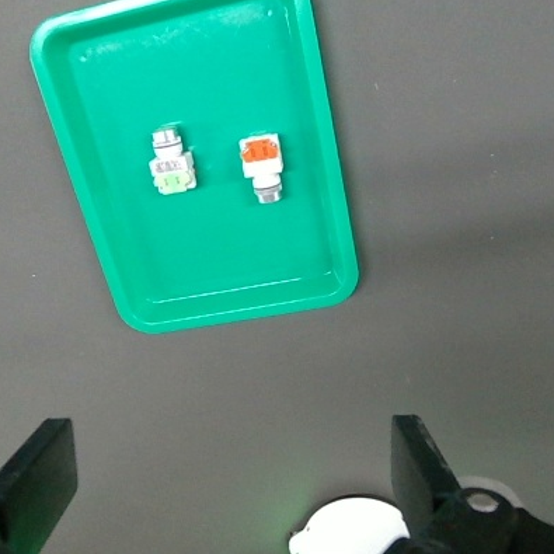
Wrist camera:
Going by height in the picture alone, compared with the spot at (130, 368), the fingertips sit lower.
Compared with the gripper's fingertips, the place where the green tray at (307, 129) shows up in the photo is higher.
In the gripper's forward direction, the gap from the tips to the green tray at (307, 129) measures 382 millimeters.
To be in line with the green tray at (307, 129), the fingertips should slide 47 millimeters to the right.
